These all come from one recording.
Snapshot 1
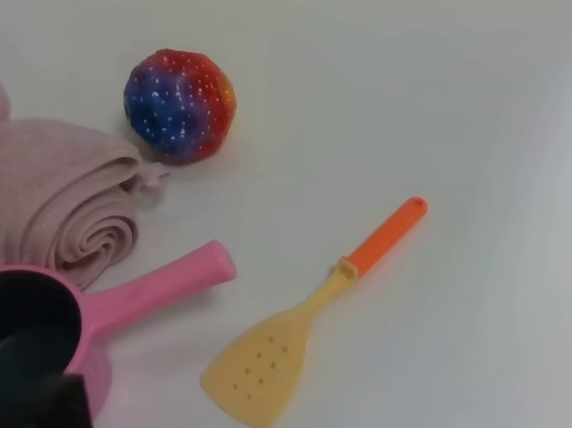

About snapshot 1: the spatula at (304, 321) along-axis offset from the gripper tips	11in
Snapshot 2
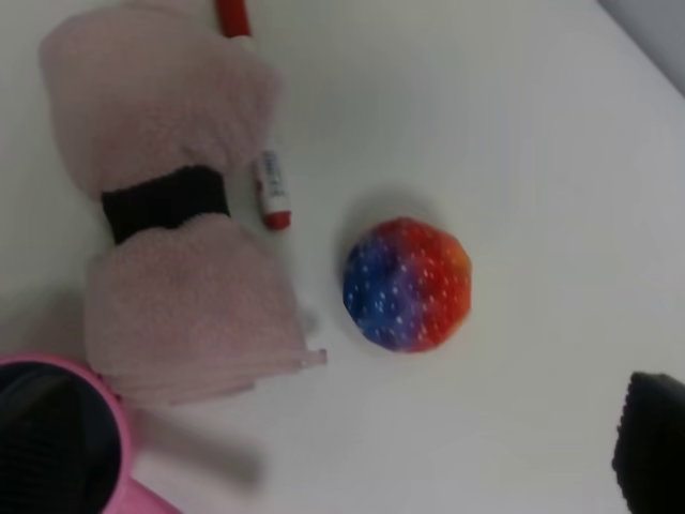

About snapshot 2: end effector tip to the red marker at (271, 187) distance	9in
